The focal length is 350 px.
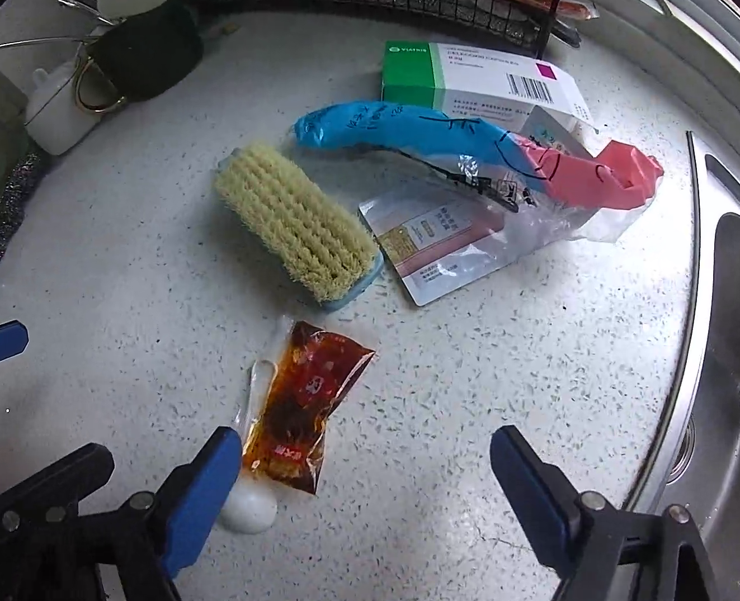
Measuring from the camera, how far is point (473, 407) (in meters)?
0.13

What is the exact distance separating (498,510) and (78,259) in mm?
283

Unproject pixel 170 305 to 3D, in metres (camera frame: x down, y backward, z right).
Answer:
(0.000, -0.151, -0.100)

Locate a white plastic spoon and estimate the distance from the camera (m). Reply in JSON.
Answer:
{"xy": [252, 491], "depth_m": 0.124}

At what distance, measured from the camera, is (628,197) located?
9.4 cm

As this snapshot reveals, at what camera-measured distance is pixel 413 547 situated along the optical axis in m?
0.11

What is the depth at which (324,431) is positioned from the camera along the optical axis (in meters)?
0.13

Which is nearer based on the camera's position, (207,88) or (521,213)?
(521,213)

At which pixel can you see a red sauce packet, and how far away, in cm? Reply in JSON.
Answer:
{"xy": [302, 407], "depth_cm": 13.0}

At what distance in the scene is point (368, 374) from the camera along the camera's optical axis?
5.37 inches

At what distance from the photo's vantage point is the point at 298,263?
5.04 inches

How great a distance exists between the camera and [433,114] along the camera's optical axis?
0.13 metres

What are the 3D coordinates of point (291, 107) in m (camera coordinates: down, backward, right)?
(-0.119, -0.181, -0.047)

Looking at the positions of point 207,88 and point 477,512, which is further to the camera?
point 207,88

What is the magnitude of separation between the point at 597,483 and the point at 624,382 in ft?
0.16

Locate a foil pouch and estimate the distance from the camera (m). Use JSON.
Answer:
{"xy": [437, 246], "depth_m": 0.148}

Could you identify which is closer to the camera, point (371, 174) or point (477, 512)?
point (477, 512)

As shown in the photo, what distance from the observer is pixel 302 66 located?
0.19m

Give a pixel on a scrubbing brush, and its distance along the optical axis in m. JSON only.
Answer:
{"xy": [296, 223], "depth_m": 0.130}

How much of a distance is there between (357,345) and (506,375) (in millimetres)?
64

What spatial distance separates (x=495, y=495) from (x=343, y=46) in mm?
287
